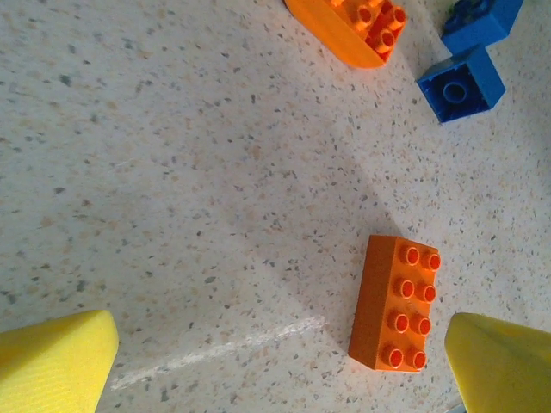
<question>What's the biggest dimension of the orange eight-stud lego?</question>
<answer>Around 6.3 centimeters long.</answer>
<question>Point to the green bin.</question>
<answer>I don't see a green bin.</answer>
